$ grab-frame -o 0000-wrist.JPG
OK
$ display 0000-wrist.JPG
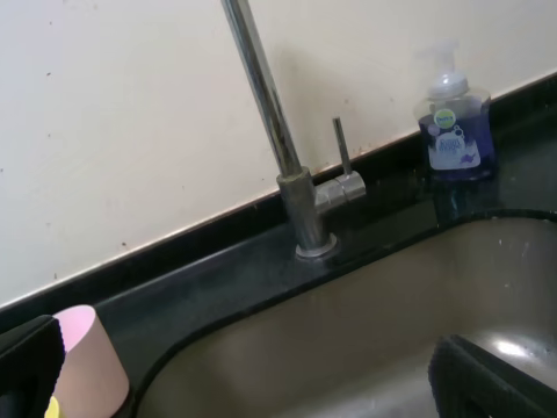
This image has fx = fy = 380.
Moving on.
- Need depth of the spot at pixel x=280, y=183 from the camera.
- 0.355 m
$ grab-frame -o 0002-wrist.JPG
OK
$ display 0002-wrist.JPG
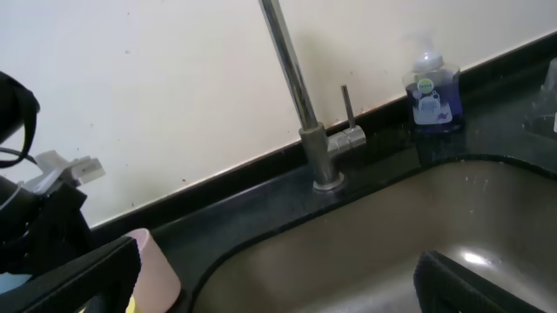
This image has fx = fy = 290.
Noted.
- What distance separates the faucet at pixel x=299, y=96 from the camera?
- 0.338 m
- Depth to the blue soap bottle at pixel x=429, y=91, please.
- 0.371 m
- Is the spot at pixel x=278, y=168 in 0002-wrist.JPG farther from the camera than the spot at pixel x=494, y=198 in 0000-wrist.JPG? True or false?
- True
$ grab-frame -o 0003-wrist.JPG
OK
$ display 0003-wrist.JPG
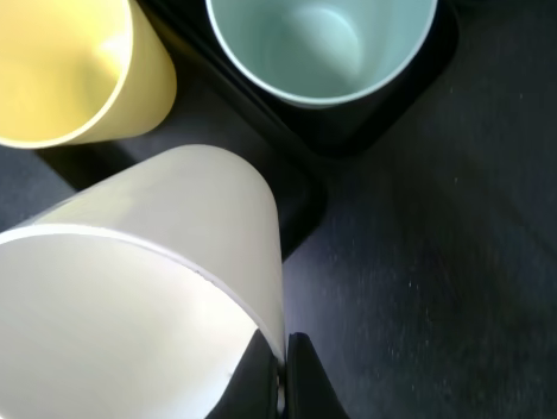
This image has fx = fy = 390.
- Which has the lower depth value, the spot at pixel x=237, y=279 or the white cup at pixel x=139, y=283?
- The spot at pixel x=237, y=279
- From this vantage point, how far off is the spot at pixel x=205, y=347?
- 0.141 m
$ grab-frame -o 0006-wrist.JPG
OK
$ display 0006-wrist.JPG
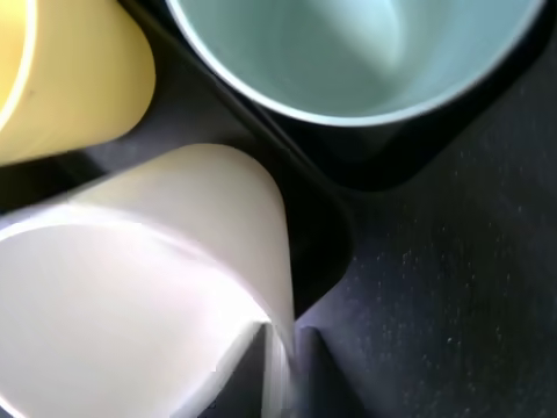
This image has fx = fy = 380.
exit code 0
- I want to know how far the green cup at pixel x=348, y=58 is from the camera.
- 0.170 m
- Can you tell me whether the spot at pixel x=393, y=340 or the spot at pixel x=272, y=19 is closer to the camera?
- The spot at pixel x=272, y=19
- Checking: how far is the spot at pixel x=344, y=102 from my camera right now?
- 0.170 m
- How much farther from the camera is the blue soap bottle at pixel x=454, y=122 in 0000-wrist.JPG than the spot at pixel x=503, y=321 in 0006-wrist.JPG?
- 0.199 m
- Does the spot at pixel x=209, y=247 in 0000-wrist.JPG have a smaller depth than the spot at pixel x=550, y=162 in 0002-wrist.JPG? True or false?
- False
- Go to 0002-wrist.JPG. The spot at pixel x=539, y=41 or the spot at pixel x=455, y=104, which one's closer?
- The spot at pixel x=455, y=104
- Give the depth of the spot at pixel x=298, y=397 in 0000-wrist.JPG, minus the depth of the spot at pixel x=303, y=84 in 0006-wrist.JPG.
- 0.193 m
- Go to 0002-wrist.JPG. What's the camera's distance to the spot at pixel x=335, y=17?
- 0.388 m
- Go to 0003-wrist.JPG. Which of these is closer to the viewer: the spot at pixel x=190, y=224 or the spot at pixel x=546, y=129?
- The spot at pixel x=190, y=224
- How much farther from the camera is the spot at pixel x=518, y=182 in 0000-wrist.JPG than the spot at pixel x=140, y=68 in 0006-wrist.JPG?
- 0.208 m
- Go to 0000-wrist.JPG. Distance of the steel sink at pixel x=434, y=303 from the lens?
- 0.367 m
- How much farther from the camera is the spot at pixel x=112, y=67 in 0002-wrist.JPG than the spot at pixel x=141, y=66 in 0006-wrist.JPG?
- 0.213 m
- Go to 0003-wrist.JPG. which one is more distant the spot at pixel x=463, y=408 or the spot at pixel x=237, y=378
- The spot at pixel x=463, y=408
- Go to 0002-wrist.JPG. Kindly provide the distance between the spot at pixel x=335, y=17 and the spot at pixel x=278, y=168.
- 0.227 m
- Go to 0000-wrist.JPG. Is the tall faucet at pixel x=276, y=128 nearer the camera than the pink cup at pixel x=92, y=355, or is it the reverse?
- The pink cup
